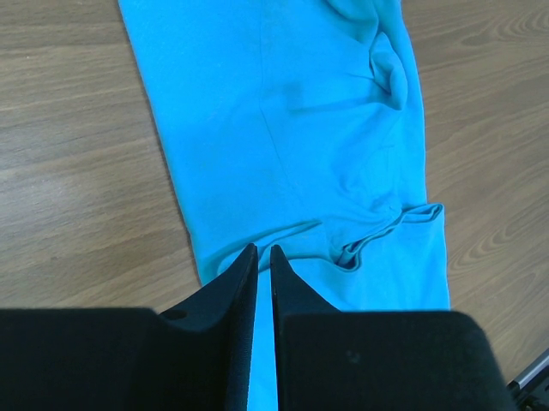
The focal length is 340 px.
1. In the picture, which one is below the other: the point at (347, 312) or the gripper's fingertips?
The point at (347, 312) appears below the gripper's fingertips in the picture.
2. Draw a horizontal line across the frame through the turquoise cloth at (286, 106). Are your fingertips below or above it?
In the frame, the fingertips are below the turquoise cloth at (286, 106).
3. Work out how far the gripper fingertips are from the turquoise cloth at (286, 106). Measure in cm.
My estimate: 12.6 centimeters.
